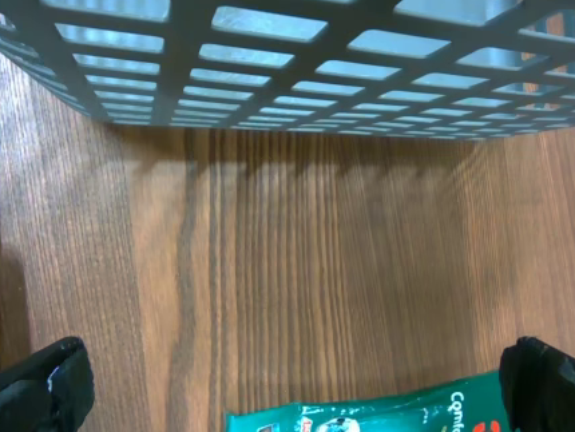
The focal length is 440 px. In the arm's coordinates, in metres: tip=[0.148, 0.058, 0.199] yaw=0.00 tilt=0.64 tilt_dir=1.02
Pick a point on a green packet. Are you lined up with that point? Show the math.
Green packet: at (451, 415)
Where the gripper would land if it went straight down: (185, 280)
Offset right in the image ≈ 0.206 m
Offset up in the image ≈ -0.110 m
Image right, in the arm's axes = (cos(yaw), sin(yaw)) = (cos(0.00), sin(0.00)) = (1.000, 0.000)
Image up, in the arm's axes = (-sin(yaw), cos(yaw)) = (0.000, 1.000)
Move = offset right × image right + offset up × image up = 0.206 × (1.000, 0.000) + (-0.110) × (0.000, 1.000) = (0.206, -0.110) m
Goal = tip + move = (0.148, 0.058) + (0.206, -0.110) = (0.354, -0.052) m
Length of the move = √(0.206² + (-0.110)²) = 0.234 m
Lined up (within 0.02 m)? 0.234 ≥ 0.02, so no
